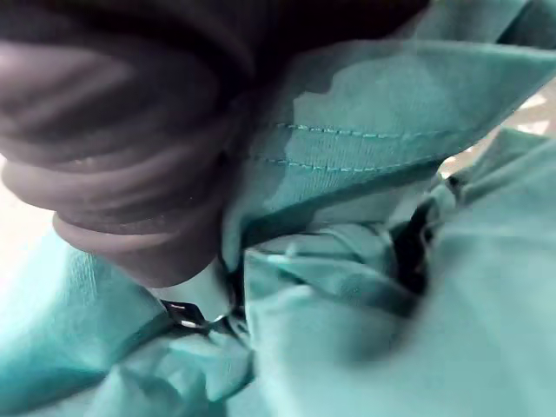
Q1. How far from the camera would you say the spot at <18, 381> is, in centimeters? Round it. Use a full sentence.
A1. From where the picture was taken, the spot at <18, 381> is about 9 cm away.

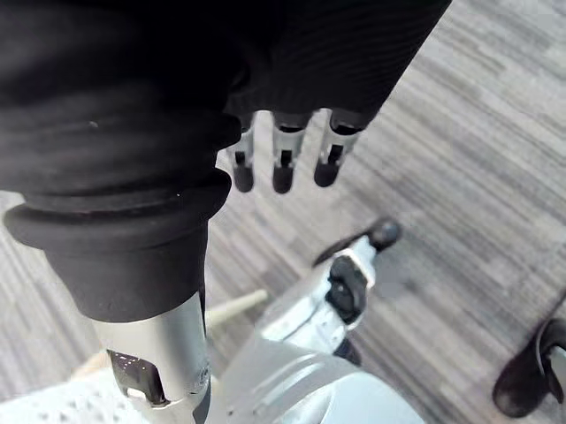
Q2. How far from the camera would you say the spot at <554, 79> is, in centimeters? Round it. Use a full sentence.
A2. From where the picture was taken, the spot at <554, 79> is about 51 cm away.

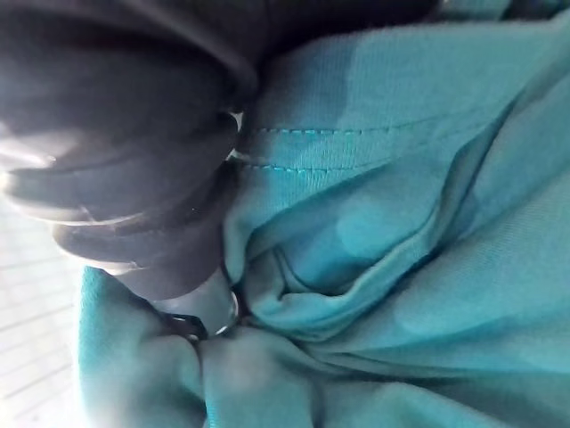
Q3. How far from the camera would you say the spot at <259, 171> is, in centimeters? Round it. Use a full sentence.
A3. From where the picture was taken, the spot at <259, 171> is about 7 cm away.

